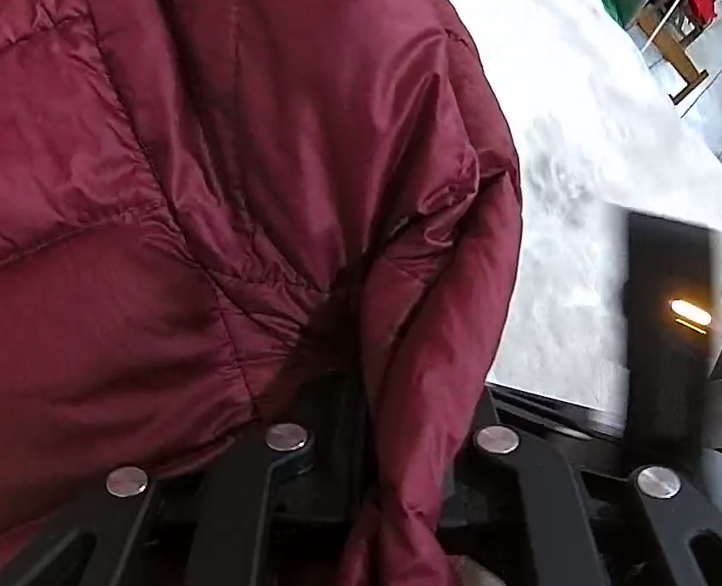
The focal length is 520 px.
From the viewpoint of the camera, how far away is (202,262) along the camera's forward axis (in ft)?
0.484

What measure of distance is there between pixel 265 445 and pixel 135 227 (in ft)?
0.310

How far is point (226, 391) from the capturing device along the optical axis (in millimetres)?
149

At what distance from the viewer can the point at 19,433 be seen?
12.9 cm

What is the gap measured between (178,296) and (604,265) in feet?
1.037

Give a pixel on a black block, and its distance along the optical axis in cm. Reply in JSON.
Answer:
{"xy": [667, 313], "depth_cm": 11.1}

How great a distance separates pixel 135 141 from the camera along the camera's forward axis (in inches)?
5.66

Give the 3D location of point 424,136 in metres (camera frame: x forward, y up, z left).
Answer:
(0.115, 0.035, -0.014)

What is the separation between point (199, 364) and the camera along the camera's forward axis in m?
0.147

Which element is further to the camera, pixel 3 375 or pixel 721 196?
pixel 721 196

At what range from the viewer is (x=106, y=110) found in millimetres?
141

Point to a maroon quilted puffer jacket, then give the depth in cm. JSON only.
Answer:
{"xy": [56, 203], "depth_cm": 14.0}

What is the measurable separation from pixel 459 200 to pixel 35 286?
0.414ft

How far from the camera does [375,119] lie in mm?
114

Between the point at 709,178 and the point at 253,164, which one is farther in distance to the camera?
the point at 709,178

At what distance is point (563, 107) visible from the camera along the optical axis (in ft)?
1.297

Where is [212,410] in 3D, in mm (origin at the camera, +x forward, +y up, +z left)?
(148, -36, 43)

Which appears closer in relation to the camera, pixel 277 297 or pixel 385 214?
pixel 385 214
